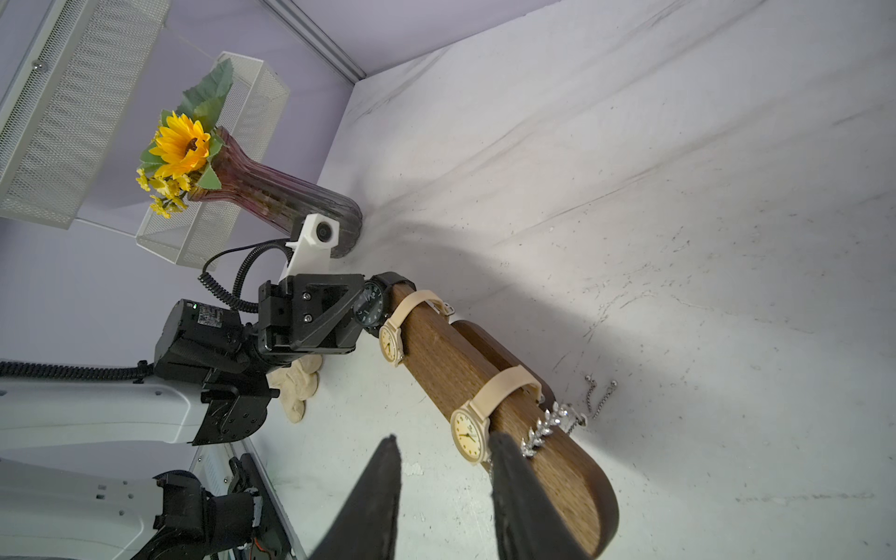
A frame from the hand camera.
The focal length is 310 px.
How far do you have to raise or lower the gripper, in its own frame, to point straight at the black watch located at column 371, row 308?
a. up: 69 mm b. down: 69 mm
b.
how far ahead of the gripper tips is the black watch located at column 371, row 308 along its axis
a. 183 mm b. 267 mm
a.
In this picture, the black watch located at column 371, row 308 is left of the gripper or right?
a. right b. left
b.
